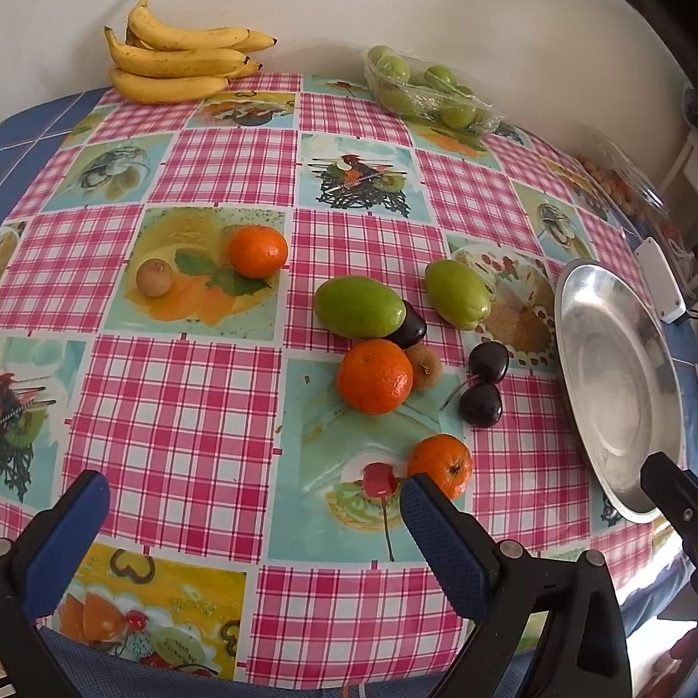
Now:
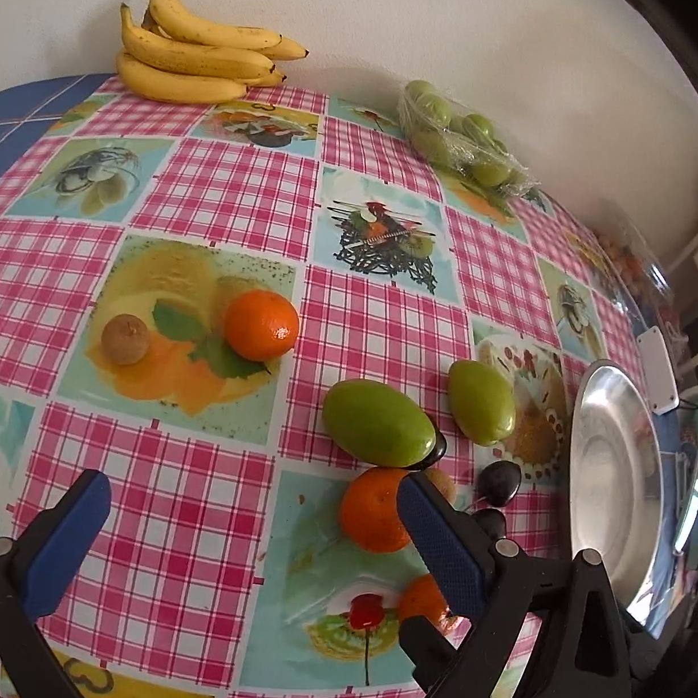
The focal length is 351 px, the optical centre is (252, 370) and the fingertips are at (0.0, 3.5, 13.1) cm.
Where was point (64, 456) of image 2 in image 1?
[112, 372]
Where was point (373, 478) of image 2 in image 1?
[359, 347]
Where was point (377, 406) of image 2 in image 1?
[357, 294]
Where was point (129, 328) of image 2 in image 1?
[157, 266]
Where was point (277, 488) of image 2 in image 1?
[285, 372]
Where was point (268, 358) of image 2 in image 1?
[267, 275]
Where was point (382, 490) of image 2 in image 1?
[366, 352]
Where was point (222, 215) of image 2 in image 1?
[221, 183]
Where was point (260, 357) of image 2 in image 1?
[259, 274]
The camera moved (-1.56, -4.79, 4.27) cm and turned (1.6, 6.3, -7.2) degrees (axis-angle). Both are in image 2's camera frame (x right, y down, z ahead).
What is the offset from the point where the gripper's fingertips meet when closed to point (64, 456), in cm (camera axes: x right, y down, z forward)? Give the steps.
Same point in image 1: (112, 372)
Lens distortion: too large to triangulate
Estimated depth ≈ 15.2 cm
Right of the camera ≈ -9.3 cm
Down from the camera ≈ 4.2 cm
From the fingertips = (right, down, depth) - fingertips = (-9.3, 4.2, 15.2) - (0.0, 3.5, 13.1) = (-9.3, 0.7, 2.1) cm
If I closed now, would that point be between the fingertips? no
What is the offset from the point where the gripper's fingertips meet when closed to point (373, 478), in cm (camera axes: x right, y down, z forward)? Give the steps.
Same point in image 1: (359, 347)
Lens distortion: too large to triangulate
Estimated depth ≈ 13.9 cm
Right of the camera ≈ 5.2 cm
Down from the camera ≈ 4.6 cm
From the fingertips = (right, down, depth) - fingertips = (5.2, 4.6, 13.9) - (0.0, 3.5, 13.1) = (5.2, 1.1, 0.8) cm
If I closed now, would that point be between the fingertips? no
